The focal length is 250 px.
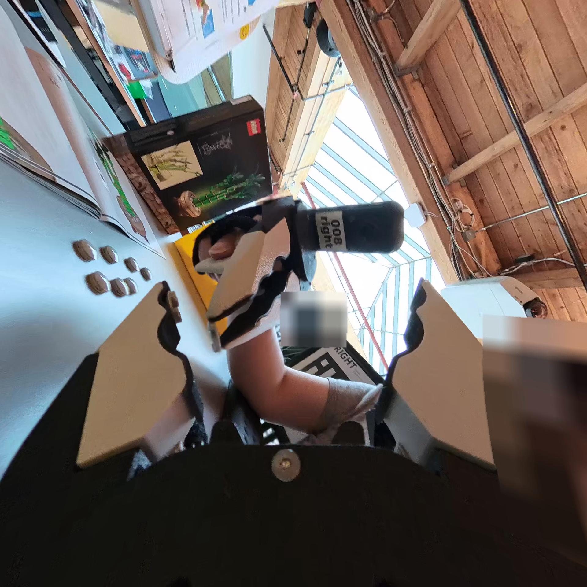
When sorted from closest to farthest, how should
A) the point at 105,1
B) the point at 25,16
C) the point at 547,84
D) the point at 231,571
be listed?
the point at 231,571 < the point at 25,16 < the point at 105,1 < the point at 547,84

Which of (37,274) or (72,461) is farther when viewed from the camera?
(37,274)

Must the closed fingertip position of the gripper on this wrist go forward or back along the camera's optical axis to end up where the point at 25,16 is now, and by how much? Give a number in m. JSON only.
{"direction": "forward", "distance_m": 0.120}

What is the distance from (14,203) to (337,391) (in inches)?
18.17

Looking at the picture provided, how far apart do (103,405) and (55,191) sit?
0.186 m

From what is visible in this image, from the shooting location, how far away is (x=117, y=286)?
191 mm

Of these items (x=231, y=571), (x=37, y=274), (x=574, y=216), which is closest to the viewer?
(x=231, y=571)

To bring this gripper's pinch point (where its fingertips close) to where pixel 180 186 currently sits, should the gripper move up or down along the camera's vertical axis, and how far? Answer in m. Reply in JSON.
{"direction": "up", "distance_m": 0.191}

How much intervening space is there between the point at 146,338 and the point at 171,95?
241.75 inches

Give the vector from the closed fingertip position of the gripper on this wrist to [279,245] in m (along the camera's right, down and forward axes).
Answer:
(-0.009, -0.019, 0.020)

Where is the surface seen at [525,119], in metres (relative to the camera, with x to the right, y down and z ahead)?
(1.902, -1.432, 2.023)

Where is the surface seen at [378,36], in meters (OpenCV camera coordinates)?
(0.876, -2.654, 2.544)

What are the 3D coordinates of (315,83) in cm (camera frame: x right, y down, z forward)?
(35.3, -330.4, 386.5)

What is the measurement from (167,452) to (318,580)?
0.153ft

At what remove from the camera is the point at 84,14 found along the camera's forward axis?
47.78 inches

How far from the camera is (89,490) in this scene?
5.0 centimetres

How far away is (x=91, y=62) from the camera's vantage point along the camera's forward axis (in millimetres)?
1425

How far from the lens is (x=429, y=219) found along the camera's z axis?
8.518 feet

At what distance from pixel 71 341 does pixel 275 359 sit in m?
0.312

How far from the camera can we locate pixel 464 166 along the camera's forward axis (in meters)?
2.325

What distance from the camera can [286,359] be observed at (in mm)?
796

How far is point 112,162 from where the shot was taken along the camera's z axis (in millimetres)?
365

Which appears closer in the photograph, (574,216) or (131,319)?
(131,319)

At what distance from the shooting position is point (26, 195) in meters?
0.141

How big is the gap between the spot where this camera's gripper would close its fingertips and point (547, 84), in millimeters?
2954

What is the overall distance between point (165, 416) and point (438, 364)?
79mm

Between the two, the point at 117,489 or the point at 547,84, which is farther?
the point at 547,84
